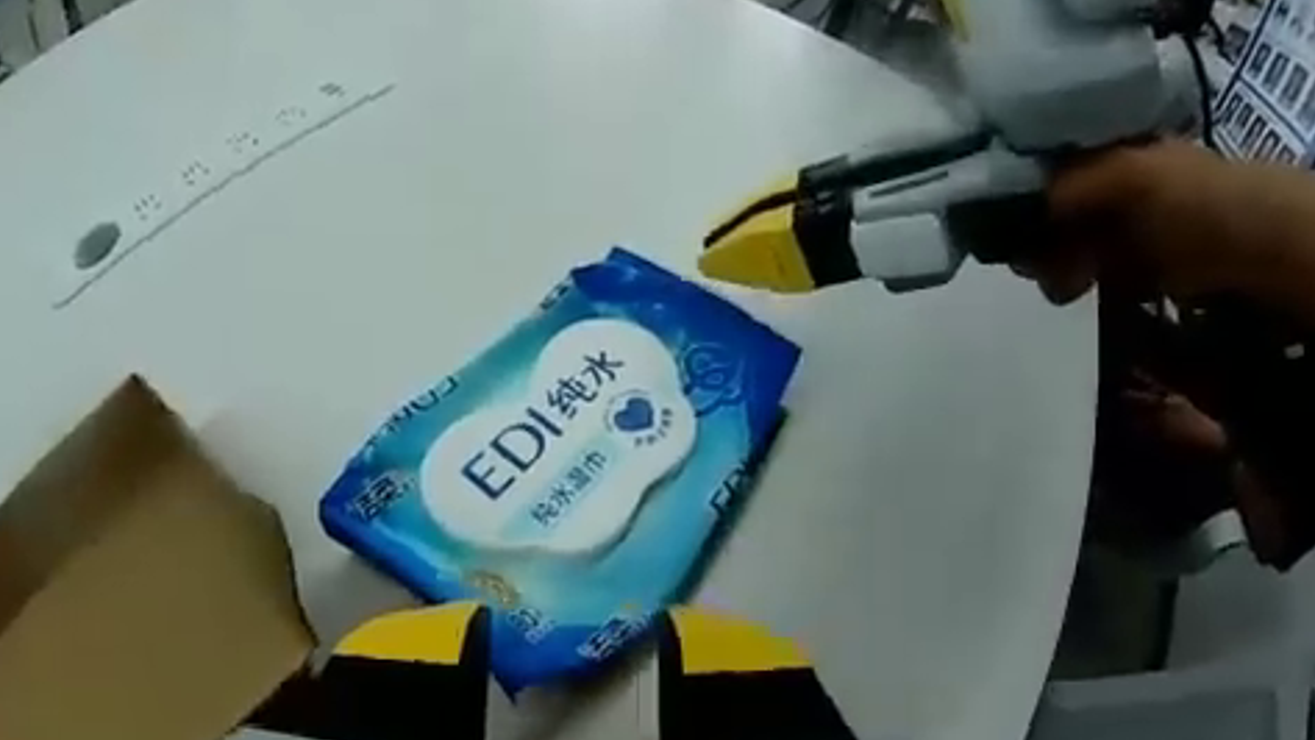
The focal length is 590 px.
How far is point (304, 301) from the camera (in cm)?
28.1
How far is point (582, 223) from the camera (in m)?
0.33
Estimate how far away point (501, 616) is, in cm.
16.6
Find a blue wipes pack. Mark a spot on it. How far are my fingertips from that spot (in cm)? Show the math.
Where the fingertips would meet: pixel (563, 563), depth ≈ 12.4 cm
Blue wipes pack: pixel (557, 488), depth ≈ 19.3 cm
Ahead = object depth - fingertip depth = 19.3 - 12.4 = 6.9 cm
Right of the fingertips ≈ -0.3 cm
Down from the fingertips ≈ 0.0 cm
Straight-line distance = √(ahead² + right² + down²) = √(6.9² + (-0.3)² + 0.0²) = 6.9 cm
